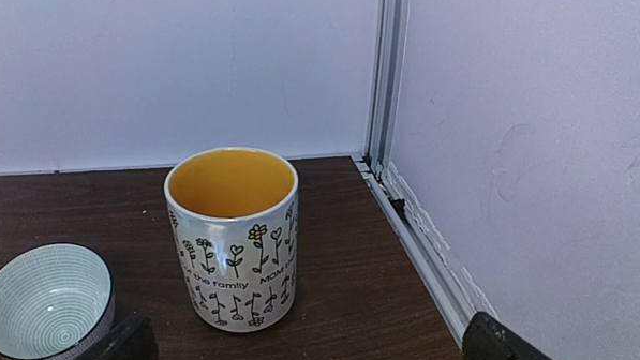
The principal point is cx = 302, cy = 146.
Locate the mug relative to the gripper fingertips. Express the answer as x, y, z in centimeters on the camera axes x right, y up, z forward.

(-5.6, 1.6, 18.2)

